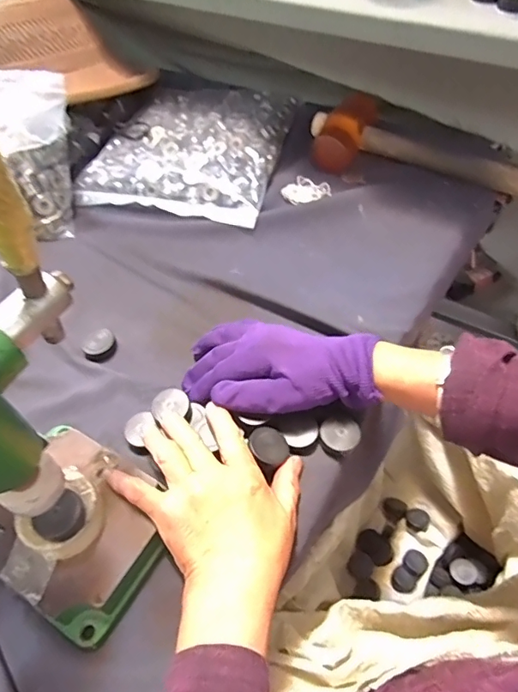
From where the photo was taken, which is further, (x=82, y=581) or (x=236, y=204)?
(x=236, y=204)

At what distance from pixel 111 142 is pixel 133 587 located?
55.9cm

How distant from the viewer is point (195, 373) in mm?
431

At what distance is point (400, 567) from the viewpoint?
0.67 metres

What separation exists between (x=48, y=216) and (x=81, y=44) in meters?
0.28

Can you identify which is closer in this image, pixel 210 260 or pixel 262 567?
pixel 262 567

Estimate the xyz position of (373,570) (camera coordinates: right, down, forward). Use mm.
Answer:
(160, 313, 683)

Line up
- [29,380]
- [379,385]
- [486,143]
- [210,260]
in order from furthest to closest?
[486,143], [210,260], [29,380], [379,385]

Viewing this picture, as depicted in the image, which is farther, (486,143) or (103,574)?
(486,143)

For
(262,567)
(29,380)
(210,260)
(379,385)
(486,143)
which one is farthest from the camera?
(486,143)

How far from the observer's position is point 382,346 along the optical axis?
39.8 centimetres

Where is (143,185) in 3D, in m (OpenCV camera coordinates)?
(-0.145, -0.202, 0.616)

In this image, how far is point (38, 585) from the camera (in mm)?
330

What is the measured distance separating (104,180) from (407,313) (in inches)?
16.36

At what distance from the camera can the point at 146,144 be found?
2.144 ft

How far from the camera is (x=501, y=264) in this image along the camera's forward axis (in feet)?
3.88

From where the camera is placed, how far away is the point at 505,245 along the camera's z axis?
118.7 cm

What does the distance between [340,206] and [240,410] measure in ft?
1.03

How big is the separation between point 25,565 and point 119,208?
0.42 metres

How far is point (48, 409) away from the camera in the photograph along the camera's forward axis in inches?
17.66

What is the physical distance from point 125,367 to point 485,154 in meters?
0.55

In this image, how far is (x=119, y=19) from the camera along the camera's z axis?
853 millimetres

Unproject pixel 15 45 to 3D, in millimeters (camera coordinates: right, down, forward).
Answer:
(-323, -397, 649)
